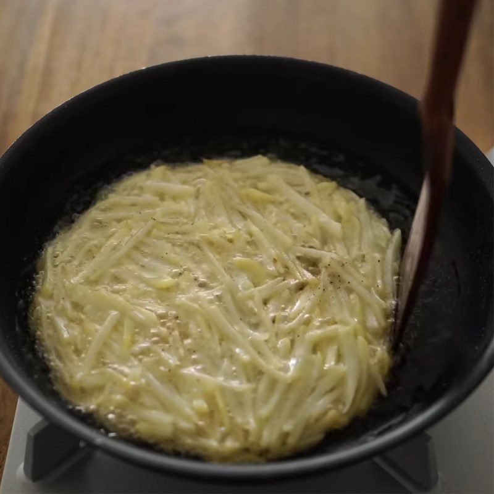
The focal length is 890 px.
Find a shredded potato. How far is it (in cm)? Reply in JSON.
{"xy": [221, 307], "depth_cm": 45.5}
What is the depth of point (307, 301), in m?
0.459
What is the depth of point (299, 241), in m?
0.487
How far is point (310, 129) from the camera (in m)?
0.540
